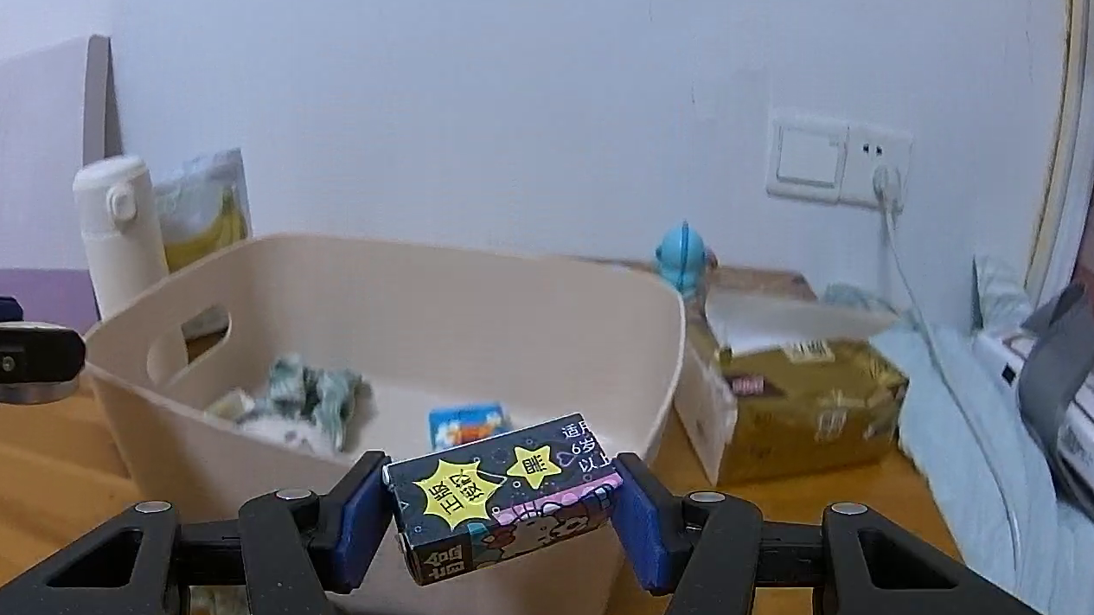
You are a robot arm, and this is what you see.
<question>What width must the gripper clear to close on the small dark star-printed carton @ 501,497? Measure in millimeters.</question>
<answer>25</answer>
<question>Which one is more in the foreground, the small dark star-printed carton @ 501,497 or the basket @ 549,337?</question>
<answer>small dark star-printed carton</answer>
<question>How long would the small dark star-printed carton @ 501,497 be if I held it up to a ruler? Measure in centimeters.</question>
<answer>4.5</answer>
